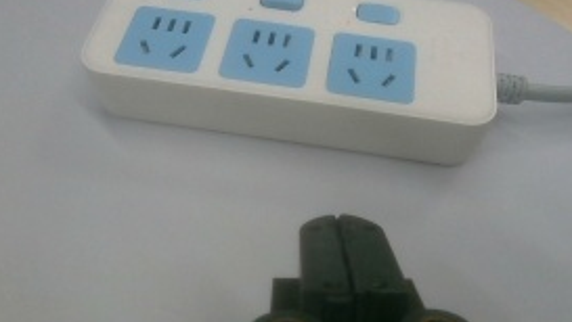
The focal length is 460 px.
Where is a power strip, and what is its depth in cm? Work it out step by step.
Location: (304, 61)
Edges: (92, 30), (494, 90)
Apparent size = √((494 - 92)² + (90 - 30)²) = 406 px
True size ≈ 16.6 cm
Depth = focal length · true size / apparent size = 460 · 16.6 / 406 = 18.8 cm
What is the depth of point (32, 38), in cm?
22.4
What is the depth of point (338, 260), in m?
0.09
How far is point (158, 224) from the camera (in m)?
0.18
